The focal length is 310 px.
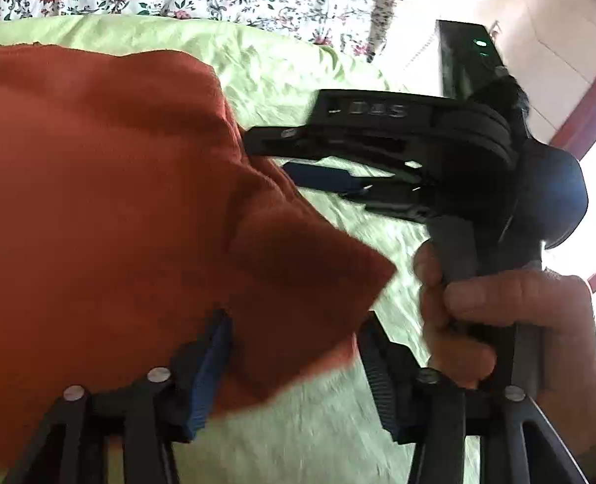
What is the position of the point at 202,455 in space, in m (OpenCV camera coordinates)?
(-0.044, 0.099, 0.111)

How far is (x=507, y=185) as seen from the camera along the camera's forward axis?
95 millimetres

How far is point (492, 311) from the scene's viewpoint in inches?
3.79

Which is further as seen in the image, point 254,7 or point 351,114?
point 254,7

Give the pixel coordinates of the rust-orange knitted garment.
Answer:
(76, 213)

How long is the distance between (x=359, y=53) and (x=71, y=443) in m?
0.65

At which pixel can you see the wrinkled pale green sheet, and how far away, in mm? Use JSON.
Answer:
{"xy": [299, 426], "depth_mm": 138}

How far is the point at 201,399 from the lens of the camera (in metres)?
0.08

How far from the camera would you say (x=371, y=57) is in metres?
0.53

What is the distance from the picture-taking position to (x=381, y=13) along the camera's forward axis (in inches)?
18.06

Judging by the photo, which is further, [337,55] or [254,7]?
[337,55]

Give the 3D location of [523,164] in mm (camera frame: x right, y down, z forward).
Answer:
(88, -30, 92)

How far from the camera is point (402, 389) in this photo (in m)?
0.08

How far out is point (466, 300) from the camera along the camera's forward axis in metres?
0.10

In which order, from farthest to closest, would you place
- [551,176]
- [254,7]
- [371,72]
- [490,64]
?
1. [371,72]
2. [254,7]
3. [490,64]
4. [551,176]

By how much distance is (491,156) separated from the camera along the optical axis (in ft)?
0.30

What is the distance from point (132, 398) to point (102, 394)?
1.5 centimetres

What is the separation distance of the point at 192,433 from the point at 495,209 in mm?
127

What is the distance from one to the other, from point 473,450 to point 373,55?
64.6cm
